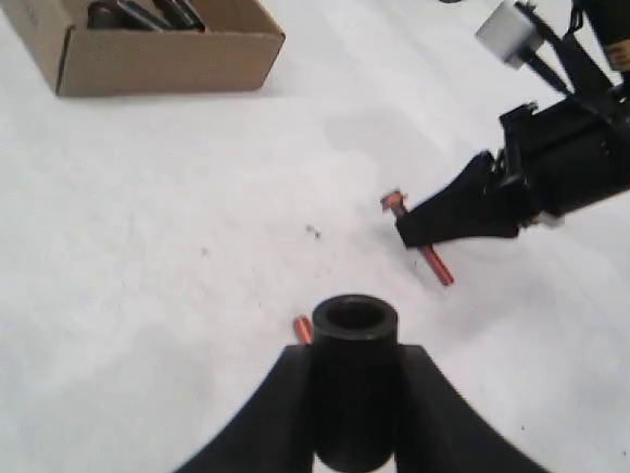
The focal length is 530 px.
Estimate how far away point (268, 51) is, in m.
0.385
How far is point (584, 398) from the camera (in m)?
0.375
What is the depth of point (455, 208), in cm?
32.9
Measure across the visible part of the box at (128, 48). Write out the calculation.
Physical size ~ 15.7 cm
Edge pixels: (28, 48), (280, 48)
Apparent size = 280 - 28 = 252 px
